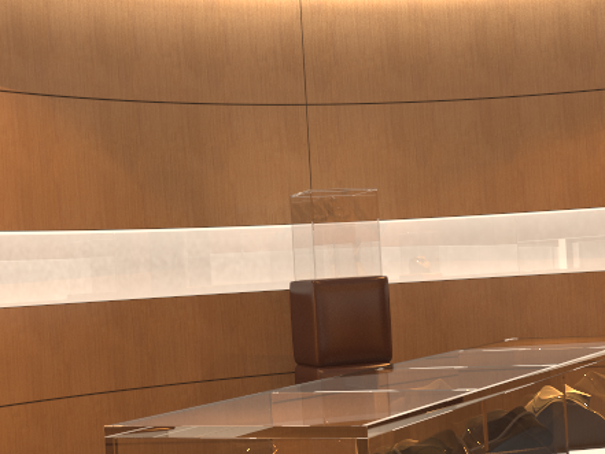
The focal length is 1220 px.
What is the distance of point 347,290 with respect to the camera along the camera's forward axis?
677 cm

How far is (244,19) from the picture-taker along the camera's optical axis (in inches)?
298

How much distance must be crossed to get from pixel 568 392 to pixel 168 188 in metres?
4.29

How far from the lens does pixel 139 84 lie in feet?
23.7

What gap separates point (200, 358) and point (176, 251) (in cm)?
65

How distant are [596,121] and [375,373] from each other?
4672 millimetres

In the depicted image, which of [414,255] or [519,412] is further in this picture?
[414,255]

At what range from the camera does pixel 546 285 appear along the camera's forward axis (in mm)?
7678

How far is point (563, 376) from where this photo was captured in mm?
3293

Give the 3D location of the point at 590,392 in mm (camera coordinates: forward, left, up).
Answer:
(3516, -848, -489)

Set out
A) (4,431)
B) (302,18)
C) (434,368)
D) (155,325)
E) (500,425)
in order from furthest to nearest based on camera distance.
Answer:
(302,18) > (155,325) > (4,431) > (434,368) > (500,425)

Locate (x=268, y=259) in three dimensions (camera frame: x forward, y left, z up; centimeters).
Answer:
(754, 21, -20)

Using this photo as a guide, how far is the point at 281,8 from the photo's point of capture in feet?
25.1

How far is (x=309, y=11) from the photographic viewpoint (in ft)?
25.3

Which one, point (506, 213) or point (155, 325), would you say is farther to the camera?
point (506, 213)

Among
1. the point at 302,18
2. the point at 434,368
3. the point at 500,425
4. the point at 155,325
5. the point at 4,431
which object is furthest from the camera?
the point at 302,18

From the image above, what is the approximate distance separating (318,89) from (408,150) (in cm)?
68

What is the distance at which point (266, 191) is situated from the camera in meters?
7.56

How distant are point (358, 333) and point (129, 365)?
135 centimetres

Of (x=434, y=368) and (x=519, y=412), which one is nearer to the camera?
(x=519, y=412)

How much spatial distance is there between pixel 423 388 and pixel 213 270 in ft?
15.1

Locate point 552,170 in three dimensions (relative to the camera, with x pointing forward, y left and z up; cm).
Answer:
(770, -160, 36)

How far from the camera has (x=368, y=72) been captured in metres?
7.76
